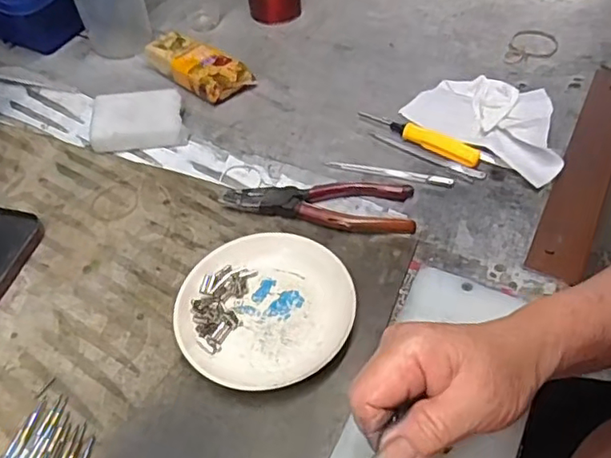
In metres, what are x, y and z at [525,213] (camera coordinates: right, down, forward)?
(0.169, -0.012, 0.444)

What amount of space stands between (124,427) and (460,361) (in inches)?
8.49

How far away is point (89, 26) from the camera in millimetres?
610

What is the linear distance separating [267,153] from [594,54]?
0.329 meters

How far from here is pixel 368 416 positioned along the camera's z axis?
0.261 m

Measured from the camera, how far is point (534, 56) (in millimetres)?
568

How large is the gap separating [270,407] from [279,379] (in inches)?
0.70

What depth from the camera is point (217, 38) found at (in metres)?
0.640

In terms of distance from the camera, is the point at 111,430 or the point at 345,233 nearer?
the point at 111,430

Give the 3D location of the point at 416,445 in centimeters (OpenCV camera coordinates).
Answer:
(4.8, 9.4, 25.2)

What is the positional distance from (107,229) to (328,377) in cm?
21.8

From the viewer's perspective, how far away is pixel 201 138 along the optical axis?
1.738 ft

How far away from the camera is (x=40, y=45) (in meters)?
0.629

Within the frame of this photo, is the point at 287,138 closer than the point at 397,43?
Yes

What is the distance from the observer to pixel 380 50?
0.599 m

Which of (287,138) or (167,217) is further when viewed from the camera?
(287,138)

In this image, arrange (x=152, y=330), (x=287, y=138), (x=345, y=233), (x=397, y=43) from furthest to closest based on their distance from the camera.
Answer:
(x=397, y=43) → (x=287, y=138) → (x=345, y=233) → (x=152, y=330)

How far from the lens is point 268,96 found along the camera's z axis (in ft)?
1.859

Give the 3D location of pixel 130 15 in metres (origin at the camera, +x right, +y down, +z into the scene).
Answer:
(-0.189, -0.230, 0.627)

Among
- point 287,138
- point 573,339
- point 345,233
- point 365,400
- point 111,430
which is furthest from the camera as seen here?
point 287,138

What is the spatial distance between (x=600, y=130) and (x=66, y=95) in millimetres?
497

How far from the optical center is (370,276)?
1.368 feet

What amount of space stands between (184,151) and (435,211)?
22.5 cm
